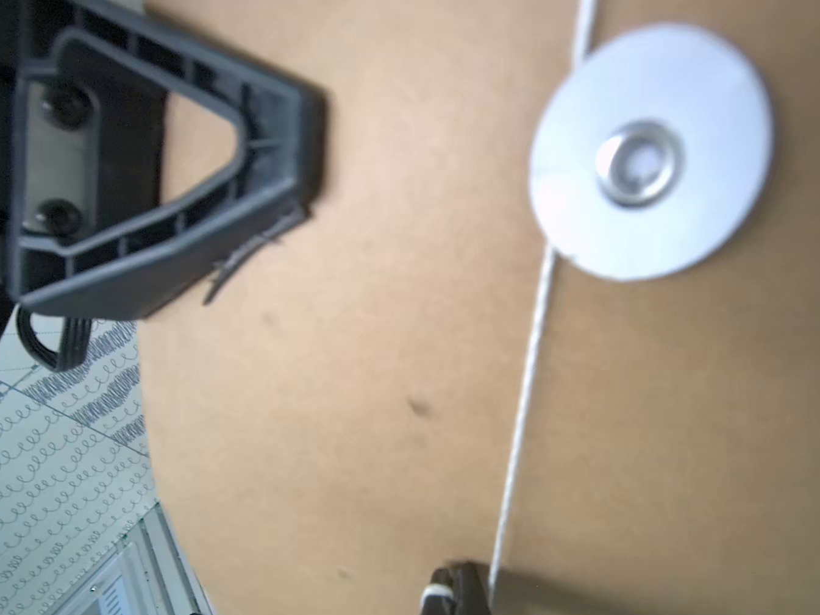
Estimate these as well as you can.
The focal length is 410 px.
> What's the white disc's width in inches?
1.0 inches
> Tell me the distance from the viewpoint to the white disc. In inches, please.
1.8 inches
